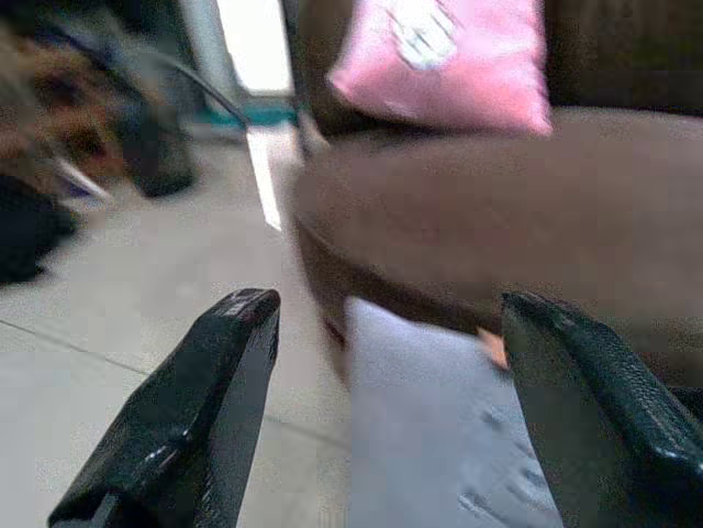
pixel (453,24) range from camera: 19.9 inches
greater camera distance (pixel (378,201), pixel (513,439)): pixel (378,201)
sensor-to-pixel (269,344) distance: 3.7 inches
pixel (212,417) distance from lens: 2.4 inches
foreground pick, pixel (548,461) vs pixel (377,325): pixel (548,461)
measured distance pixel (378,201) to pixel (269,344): 15.7 inches
